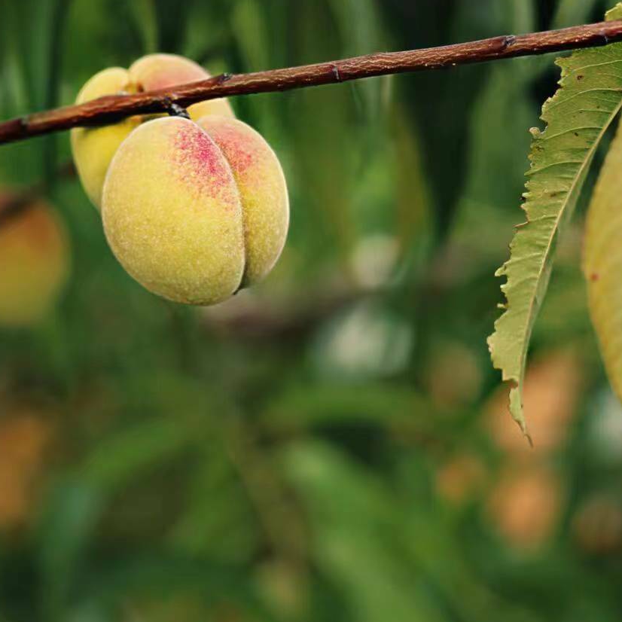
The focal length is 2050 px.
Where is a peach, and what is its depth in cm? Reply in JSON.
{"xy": [195, 208], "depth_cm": 52.3}
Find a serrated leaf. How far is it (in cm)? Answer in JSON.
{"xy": [590, 126], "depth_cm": 49.9}
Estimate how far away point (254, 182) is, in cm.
54.0
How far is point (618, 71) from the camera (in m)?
0.500
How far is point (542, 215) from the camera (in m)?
0.494
